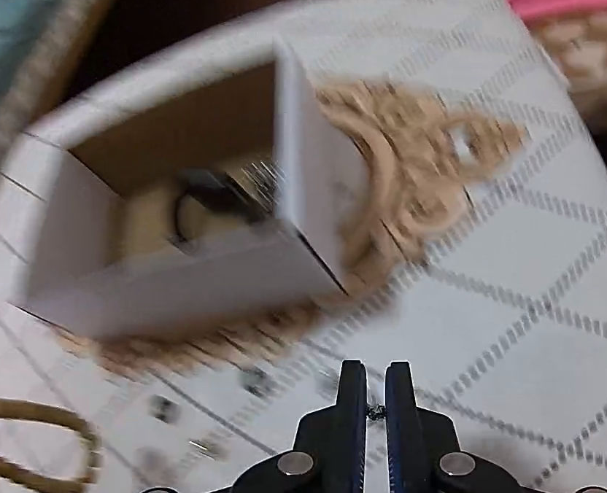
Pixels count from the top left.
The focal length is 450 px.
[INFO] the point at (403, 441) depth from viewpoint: 3.2 inches.
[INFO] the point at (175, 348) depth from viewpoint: 10.0 inches.
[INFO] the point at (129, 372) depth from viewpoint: 10.2 inches.
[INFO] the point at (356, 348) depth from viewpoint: 8.4 inches.
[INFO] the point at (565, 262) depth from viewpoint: 7.6 inches.
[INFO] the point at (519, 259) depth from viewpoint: 7.9 inches.
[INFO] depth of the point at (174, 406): 9.3 inches.
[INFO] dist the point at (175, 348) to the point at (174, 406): 1.3 inches.
